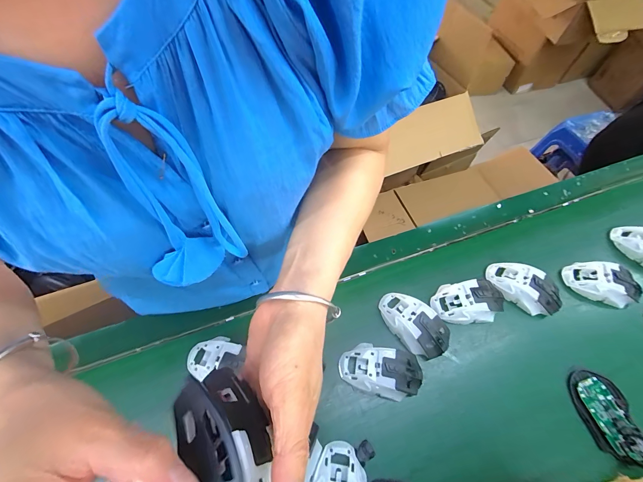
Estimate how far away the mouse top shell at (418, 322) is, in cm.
45.6
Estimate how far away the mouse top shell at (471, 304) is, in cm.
47.7
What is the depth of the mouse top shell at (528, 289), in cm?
49.2
